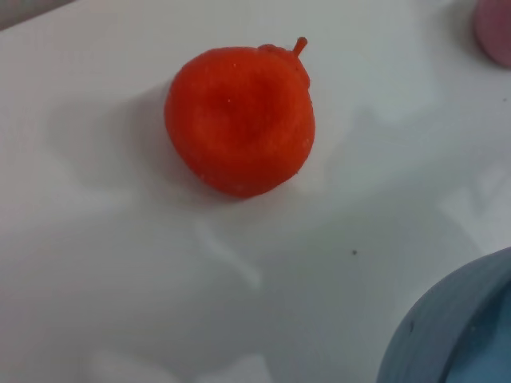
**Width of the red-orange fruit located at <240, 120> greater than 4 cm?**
yes

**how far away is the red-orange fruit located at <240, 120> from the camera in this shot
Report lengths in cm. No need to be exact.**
about 25 cm

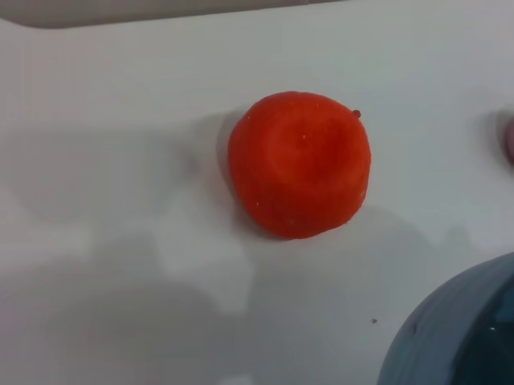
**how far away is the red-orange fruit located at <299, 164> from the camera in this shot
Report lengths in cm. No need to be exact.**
about 26 cm

